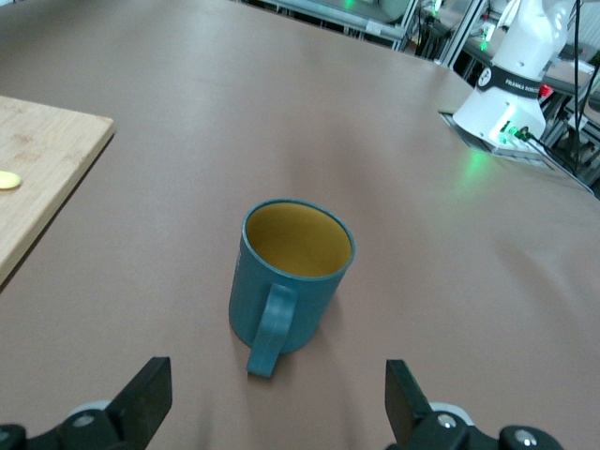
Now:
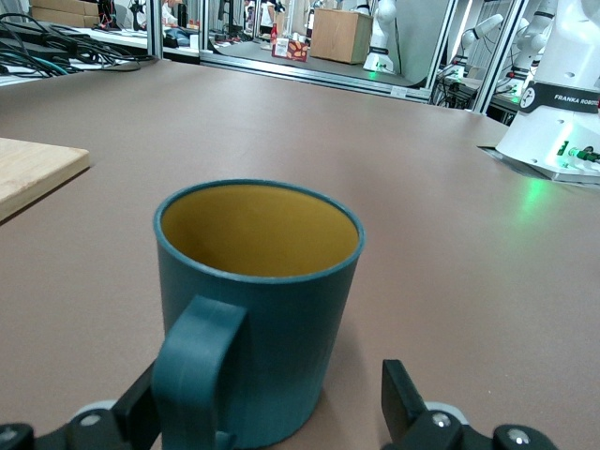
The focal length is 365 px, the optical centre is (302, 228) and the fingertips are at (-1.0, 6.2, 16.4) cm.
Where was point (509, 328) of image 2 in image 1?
[434, 284]
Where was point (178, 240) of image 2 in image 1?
[254, 244]
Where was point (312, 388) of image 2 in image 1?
[314, 324]
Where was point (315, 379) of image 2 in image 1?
[319, 320]
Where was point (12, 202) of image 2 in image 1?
[74, 178]
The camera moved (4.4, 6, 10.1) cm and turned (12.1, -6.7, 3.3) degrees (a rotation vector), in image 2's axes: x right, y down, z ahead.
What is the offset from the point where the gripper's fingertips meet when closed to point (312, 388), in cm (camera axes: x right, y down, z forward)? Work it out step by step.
Same point in image 1: (314, 324)
Lens distortion: small
Without the rotation = (314, 324) rotated by (-12.1, 6.7, -3.3) degrees = (369, 412)
Shift in x = 369 − 312 = 57 px
Pixels from centre = 369 − 302 = 67 px
Depth = (focal length × move right − pixels from centre × move ahead) / shift = (365 × 4.4 − 67 × 10.1) / 57 = (1606 − 676.7) / 57 = 929.3 / 57 = 16.3 cm
Right of the camera = (x − centre x) × depth / focal length = (312 − 302) × 16.3 / 365 = 0.4 cm
Down from the camera = (y − centre y) × depth / focal length = (388 − 228) × 16.3 / 365 = 7.1 cm
Offset = (right, down, depth) − fingertips = (0.4, 7.1, 16.3) − (-1.0, 6.2, 16.4) = (1.4, 0.9, -0.1) cm
Would closing now pinch that exact spot? maybe
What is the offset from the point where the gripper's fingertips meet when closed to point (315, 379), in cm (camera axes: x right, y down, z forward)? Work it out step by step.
Same point in image 1: (319, 320)
Lens distortion: small
Without the rotation = (319, 320) rotated by (-12.1, 6.7, -3.3) degrees = (374, 407)
Shift in x = 374 − 315 = 59 px
Pixels from centre = 374 − 302 = 72 px
Depth = (focal length × move right − pixels from centre × move ahead) / shift = (365 × 4.4 − 72 × 10.1) / 59 = (1606 − 727.2) / 59 = 878.8 / 59 = 14.9 cm
Right of the camera = (x − centre x) × depth / focal length = (315 − 302) × 14.9 / 365 = 0.5 cm
Down from the camera = (y − centre y) × depth / focal length = (379 − 228) × 14.9 / 365 = 6.2 cm
Offset = (right, down, depth) − fingertips = (0.5, 6.2, 14.9) − (-1.0, 6.2, 16.4) = (1.5, 0.0, -1.5) cm
Would closing now pinch that exact spot? yes
